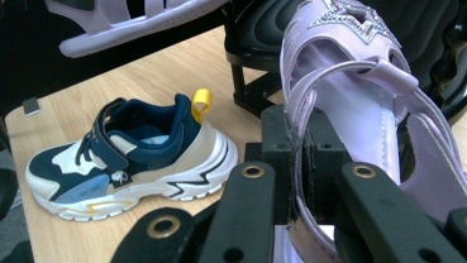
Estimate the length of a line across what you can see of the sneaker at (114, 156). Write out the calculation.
Physical size ≈ 20.5 cm
Edges: (25, 176), (222, 134)
Size in the image = √((222 - 25)² + (176 - 134)²) = 201 px
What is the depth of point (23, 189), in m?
0.325
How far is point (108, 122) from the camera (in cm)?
28.1
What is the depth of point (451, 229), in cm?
5.6
